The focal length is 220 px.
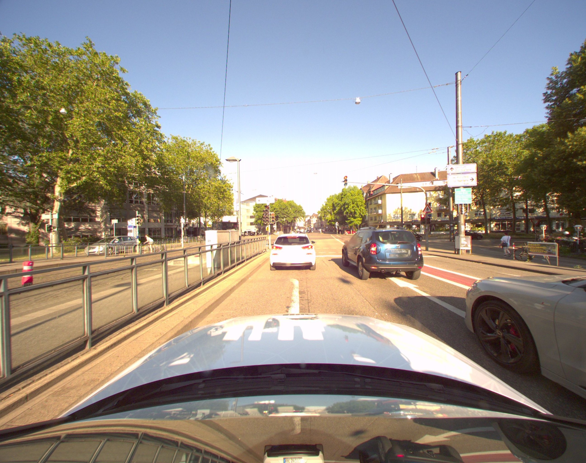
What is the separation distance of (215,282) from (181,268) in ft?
9.74

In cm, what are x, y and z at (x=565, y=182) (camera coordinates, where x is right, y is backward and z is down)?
(2174, -1774, -384)

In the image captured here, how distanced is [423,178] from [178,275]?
6679cm

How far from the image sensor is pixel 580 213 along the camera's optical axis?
21.5 metres

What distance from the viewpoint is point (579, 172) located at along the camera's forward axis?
17160 mm

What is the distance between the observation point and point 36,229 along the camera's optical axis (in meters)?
35.5

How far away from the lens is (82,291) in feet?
20.7

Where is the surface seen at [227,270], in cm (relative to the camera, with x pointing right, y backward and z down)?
(-239, -758, 138)

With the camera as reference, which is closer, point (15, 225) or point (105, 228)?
point (15, 225)

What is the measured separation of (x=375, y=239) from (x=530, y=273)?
3.85 m

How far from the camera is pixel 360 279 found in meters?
6.75

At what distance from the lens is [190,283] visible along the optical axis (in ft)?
18.7

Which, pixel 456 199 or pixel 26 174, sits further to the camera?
pixel 26 174

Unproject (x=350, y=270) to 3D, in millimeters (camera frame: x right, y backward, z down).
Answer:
(2066, -8418, 1542)

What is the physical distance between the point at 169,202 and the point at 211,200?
7433 millimetres

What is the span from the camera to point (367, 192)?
75893mm

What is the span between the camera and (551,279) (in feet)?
7.30

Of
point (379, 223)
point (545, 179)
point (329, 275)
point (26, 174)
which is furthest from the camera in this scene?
point (379, 223)

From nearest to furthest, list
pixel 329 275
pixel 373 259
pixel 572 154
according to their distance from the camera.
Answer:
pixel 373 259 < pixel 329 275 < pixel 572 154

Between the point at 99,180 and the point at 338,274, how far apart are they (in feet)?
85.0

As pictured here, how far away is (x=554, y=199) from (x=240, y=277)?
29238mm

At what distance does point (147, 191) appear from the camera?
158 ft
